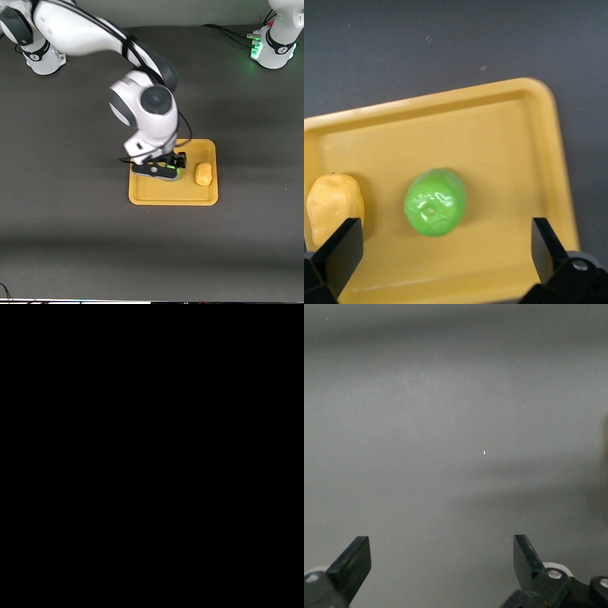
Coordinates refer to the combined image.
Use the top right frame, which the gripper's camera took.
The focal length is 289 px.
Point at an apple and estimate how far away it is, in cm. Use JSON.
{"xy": [435, 201], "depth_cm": 29.9}
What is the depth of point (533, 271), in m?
0.366
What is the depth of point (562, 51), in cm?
36.5
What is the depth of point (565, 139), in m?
0.368
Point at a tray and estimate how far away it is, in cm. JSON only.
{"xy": [518, 117], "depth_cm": 36.5}
